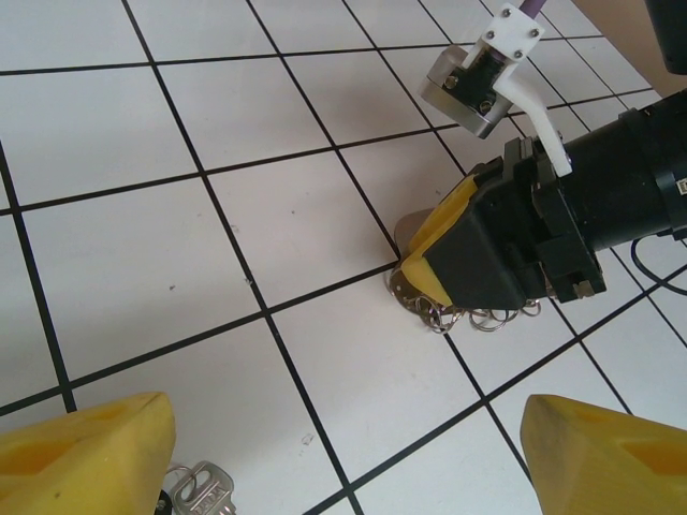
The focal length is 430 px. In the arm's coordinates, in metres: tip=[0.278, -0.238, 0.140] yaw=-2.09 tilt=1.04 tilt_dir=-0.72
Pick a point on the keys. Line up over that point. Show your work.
Keys: at (205, 488)
Where the gripper would land: (253, 468)
Gap right in the image ~ -0.021 m
Gap up in the image ~ -0.009 m
Image right, in the arm's axes = (cos(yaw), sin(yaw)) = (cos(-2.09), sin(-2.09)) = (-0.496, -0.868)
Image up, in the arm's axes = (-sin(yaw), cos(yaw)) = (0.868, -0.496)
Move = gap right * image right + gap up * image up = -0.021 * (-0.496, -0.868) + (-0.009) * (0.868, -0.496) = (0.003, 0.023) m
Goal = tip + move = (0.278, -0.238) + (0.003, 0.023) = (0.281, -0.215) m
Length of the move = sqrt(0.003**2 + 0.023**2) = 0.023 m
Already lined up (within 0.02 m)? 0.023 >= 0.02, so no
